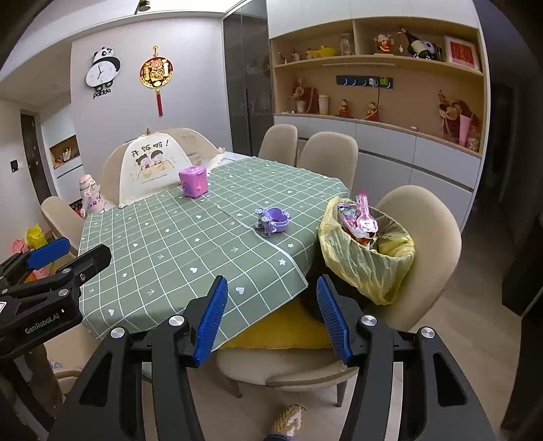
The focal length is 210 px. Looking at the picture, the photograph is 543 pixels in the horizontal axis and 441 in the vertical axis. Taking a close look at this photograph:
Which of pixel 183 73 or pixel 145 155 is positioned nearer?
pixel 145 155

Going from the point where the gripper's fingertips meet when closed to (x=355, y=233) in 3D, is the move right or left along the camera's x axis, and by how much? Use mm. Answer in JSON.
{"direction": "right", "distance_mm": 165}

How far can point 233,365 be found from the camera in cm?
52.3

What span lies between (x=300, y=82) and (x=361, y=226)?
72.01 inches

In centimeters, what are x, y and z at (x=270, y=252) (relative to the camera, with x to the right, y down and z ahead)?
(-0.3, 5.0, 43.2)

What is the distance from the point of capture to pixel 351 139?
103.0 cm

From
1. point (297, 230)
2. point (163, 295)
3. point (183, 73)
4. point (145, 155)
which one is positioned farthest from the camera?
point (183, 73)

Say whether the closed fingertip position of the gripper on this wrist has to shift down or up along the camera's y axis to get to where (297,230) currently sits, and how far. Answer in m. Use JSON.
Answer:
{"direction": "up", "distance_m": 0.032}

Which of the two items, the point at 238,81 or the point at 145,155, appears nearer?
the point at 145,155

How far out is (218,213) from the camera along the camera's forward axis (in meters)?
0.59

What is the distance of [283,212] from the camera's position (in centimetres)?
50.3

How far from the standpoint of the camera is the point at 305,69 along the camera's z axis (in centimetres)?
149.9

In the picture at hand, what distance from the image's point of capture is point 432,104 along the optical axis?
89.4cm

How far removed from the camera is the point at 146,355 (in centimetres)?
6.2

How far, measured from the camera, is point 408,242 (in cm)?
40.6

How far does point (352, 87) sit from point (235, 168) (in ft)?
3.98

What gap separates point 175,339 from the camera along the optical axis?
6.8cm

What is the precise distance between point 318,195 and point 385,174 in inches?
32.17

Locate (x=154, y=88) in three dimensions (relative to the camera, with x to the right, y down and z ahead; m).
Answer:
(-1.234, -1.481, 1.587)

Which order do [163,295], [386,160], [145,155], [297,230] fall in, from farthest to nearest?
[386,160]
[145,155]
[297,230]
[163,295]

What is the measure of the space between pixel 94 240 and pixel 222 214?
44.6 cm

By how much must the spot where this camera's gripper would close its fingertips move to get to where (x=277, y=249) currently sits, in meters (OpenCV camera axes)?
(0.010, 0.008, 0.309)

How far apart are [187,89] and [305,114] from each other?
1.41 m

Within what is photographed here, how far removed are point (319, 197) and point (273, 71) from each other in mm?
1546

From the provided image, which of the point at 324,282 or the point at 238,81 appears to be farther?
the point at 238,81

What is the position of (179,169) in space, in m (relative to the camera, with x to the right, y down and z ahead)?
(-0.387, -0.244, 0.791)

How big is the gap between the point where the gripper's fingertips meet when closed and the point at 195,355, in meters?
0.07
